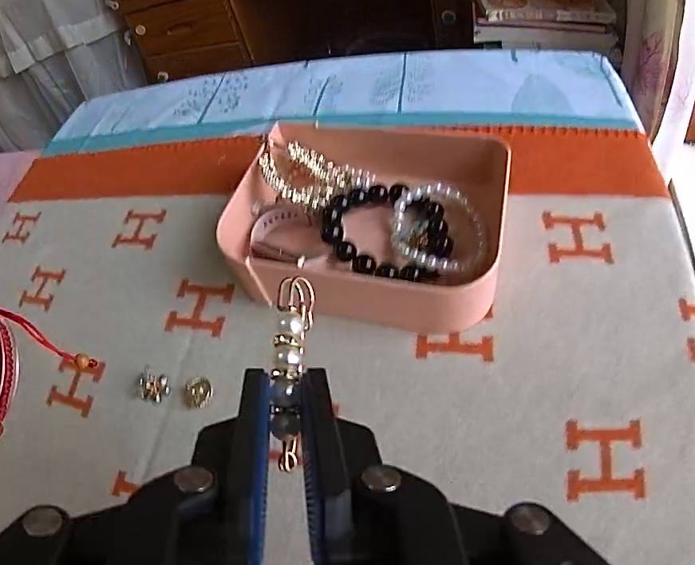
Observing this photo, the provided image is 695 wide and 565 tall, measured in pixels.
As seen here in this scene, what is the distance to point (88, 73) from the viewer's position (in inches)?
46.38

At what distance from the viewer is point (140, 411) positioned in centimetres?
29.2

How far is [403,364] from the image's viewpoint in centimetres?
28.3

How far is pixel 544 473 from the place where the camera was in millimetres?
230

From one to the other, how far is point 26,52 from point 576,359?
1557mm

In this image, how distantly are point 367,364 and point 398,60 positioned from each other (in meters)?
0.34

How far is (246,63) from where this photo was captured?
1213mm

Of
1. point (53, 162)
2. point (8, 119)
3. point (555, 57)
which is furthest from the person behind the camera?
point (8, 119)

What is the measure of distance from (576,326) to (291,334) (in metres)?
0.20

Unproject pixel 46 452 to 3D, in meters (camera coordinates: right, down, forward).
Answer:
(-0.207, 0.125, 0.282)

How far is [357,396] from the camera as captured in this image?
276 mm

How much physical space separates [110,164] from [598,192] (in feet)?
1.52

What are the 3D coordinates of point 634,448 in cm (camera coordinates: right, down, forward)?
(16.0, 9.2, 22.4)

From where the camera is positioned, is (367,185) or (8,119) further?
(8,119)

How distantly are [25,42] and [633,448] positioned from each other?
5.300 ft

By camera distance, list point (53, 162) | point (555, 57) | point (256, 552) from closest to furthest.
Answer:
point (256, 552) → point (555, 57) → point (53, 162)

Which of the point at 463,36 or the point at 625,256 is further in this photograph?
the point at 463,36

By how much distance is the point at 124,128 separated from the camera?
507 mm

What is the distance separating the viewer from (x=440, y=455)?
24.8 cm

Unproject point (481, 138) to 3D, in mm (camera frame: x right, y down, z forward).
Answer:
(93, -96, 314)

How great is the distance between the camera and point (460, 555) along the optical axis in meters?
0.06

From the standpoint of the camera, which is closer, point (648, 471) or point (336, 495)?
point (336, 495)

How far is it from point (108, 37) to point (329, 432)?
4.943 feet
